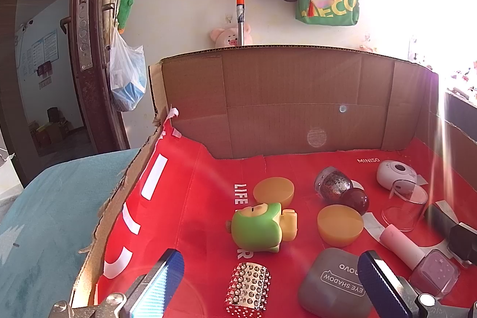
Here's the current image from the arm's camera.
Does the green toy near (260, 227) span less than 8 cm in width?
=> Yep.
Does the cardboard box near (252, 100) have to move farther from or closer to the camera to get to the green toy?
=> Closer.
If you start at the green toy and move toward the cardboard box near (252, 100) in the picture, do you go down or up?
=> Up.
